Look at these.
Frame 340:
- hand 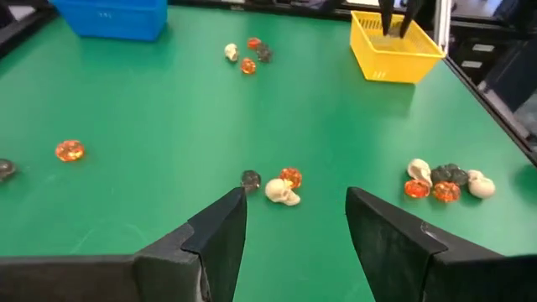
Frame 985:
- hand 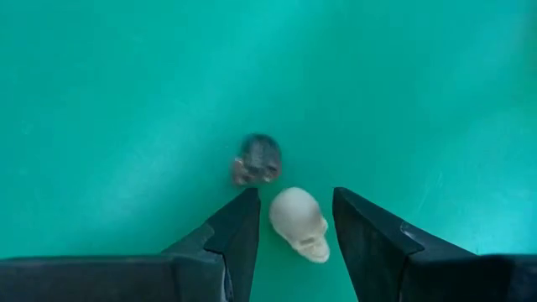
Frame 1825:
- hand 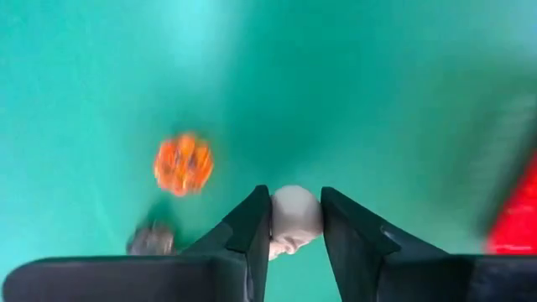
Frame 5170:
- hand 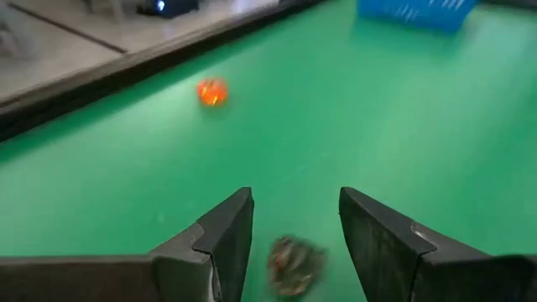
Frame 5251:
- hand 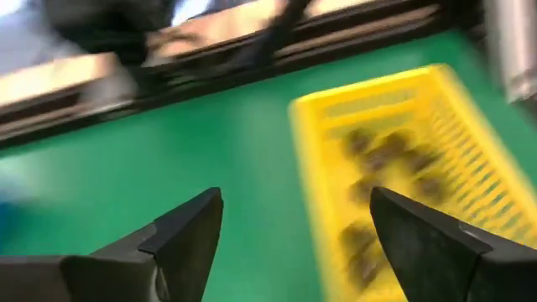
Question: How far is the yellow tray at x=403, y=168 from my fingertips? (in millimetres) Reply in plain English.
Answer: Distance from the claw tips to the yellow tray at x=403, y=168 is estimated at 145 millimeters.

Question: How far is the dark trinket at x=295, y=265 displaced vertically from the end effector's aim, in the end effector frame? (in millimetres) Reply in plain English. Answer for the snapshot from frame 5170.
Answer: Looking through the wrist camera, the vertical separation between the gripper's forward line and the dark trinket at x=295, y=265 is 32 millimeters down.

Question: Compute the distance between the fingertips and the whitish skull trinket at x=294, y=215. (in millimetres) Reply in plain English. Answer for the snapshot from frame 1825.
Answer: The straight-line distance between the gripper tips and the whitish skull trinket at x=294, y=215 is 16 millimeters.

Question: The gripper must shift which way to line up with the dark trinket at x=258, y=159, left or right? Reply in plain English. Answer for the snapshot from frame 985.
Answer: Relative to the end effector, the dark trinket at x=258, y=159 falls on the left.

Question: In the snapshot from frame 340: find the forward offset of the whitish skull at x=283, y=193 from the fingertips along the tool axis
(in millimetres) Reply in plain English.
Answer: The approach depth from the fingertips to the whitish skull at x=283, y=193 is about 132 millimeters.

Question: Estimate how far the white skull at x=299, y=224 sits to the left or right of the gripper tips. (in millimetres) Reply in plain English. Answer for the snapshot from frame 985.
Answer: The left-right offset of the white skull at x=299, y=224 with respect to the end effector is 1 millimeter right.

